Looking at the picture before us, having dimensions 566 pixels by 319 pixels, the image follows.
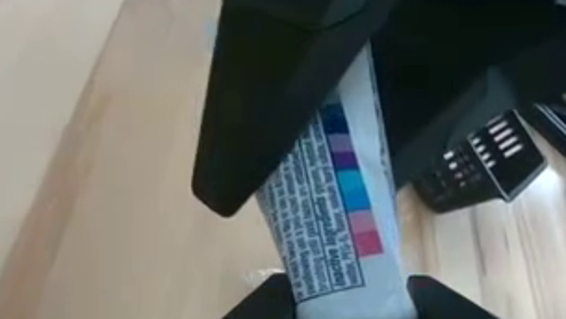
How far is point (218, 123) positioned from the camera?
0.107 metres

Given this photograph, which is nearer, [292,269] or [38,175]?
[292,269]

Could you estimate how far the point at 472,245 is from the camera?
408 millimetres

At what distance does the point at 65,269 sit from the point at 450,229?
0.887 feet

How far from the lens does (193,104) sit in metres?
0.291

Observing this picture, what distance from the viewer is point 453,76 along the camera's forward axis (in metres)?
0.124

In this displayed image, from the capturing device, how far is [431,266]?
1.180 ft

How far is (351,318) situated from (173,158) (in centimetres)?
18.8

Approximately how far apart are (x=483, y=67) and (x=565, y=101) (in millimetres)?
67

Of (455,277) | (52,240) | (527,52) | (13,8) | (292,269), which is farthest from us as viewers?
(455,277)

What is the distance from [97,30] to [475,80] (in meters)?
0.199

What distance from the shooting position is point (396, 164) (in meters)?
0.122

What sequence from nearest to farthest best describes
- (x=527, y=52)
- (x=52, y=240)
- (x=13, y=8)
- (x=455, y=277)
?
(x=527, y=52)
(x=52, y=240)
(x=13, y=8)
(x=455, y=277)

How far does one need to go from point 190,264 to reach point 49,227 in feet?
0.185

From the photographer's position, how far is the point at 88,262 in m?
0.211

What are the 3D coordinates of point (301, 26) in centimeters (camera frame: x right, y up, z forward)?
(0.3, 2.1, 9.6)

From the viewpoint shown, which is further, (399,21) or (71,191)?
(71,191)

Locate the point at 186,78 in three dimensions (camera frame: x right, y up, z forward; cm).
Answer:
(-4.7, 3.9, 29.7)

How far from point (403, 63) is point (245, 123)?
0.153 feet

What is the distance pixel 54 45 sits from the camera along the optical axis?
0.828ft

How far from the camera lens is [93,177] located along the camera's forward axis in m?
0.230

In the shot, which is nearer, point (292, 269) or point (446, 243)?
point (292, 269)

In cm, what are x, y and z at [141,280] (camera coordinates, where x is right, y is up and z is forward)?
(-5.1, -4.5, 22.1)
